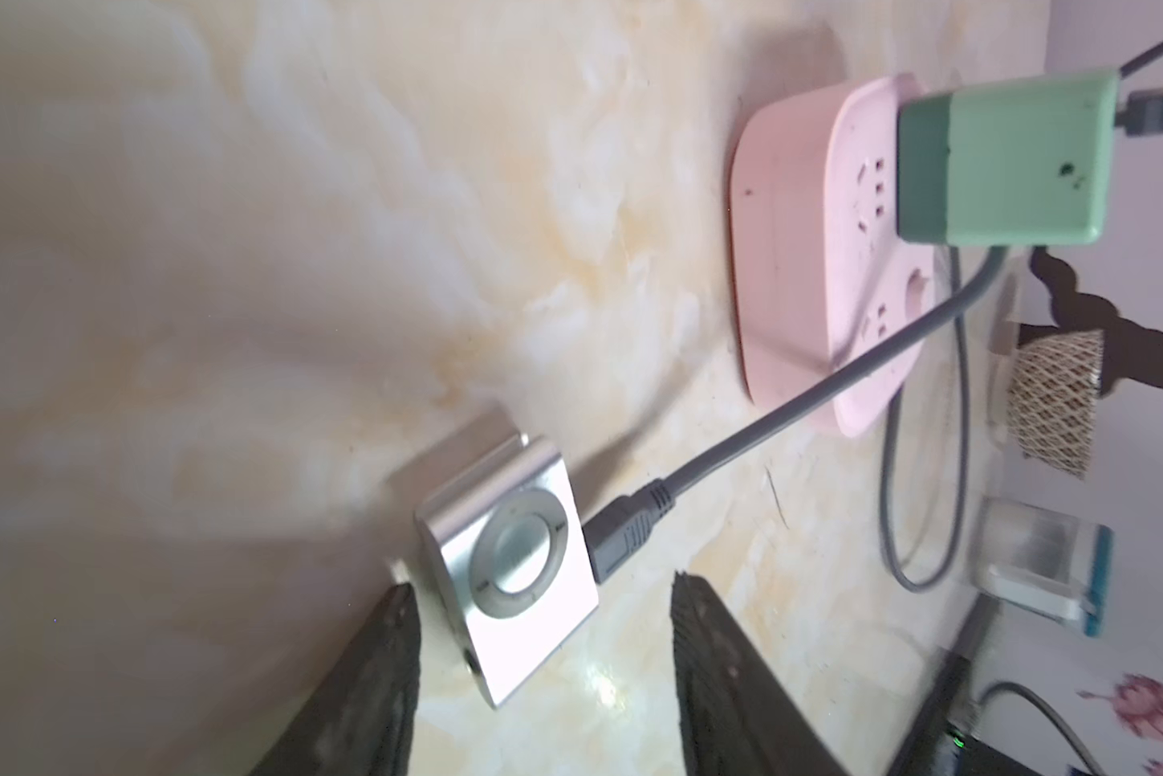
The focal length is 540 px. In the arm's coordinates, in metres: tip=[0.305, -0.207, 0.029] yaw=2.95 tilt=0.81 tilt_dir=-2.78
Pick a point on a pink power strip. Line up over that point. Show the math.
Pink power strip: at (833, 281)
Spot straight below the gripper: (516, 599)
Gap right in the image: about 0.093 m
Gap up in the image: about 0.054 m
Image right, in the arm's axes = (cos(yaw), sin(yaw)) = (cos(2.95), sin(2.95)) = (-0.982, 0.190)
Image up, in the arm's axes = (-sin(yaw), cos(yaw)) = (-0.190, -0.982)
Move = gap right * image right + gap up * image up = 0.093 * (-0.982, 0.190) + 0.054 * (-0.190, -0.982) = (-0.102, -0.035) m
New position = tip + move = (0.305, -0.207) + (-0.102, -0.035) = (0.203, -0.242) m
Length of the move = sqrt((-0.102)^2 + (-0.035)^2) = 0.108 m
Already lined up (within 0.02 m)? 0.108 >= 0.02, so no
